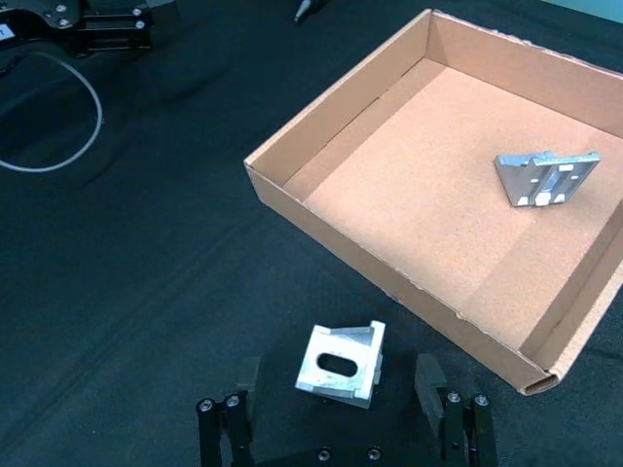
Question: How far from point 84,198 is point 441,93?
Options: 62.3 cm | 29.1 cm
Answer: 29.1 cm

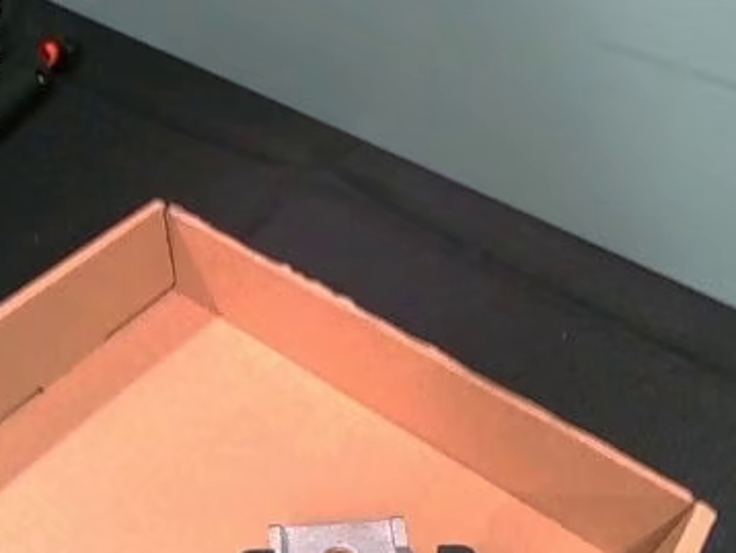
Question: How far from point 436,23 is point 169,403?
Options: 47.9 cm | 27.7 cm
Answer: 47.9 cm

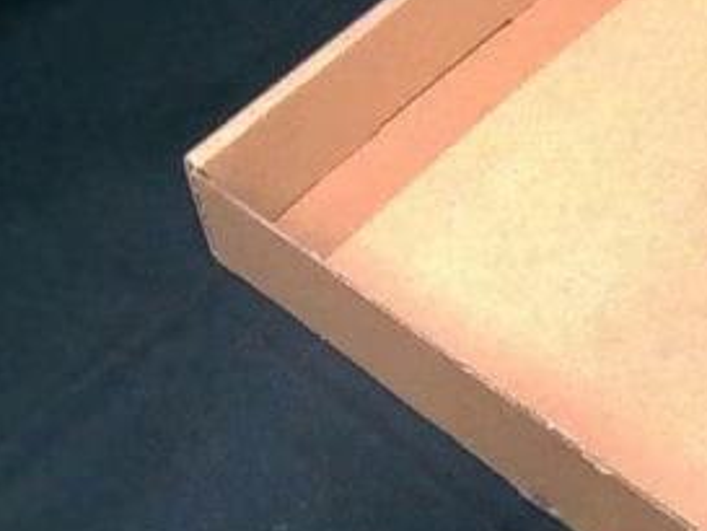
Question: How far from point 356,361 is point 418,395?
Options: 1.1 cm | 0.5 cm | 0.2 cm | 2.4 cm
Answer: 2.4 cm

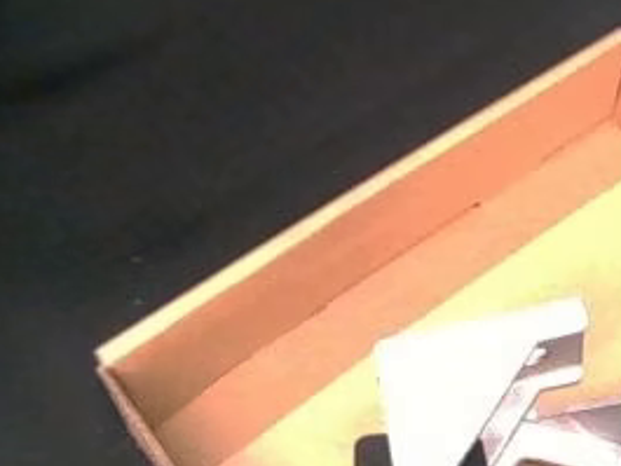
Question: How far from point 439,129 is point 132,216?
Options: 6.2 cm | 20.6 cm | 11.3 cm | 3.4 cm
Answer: 11.3 cm

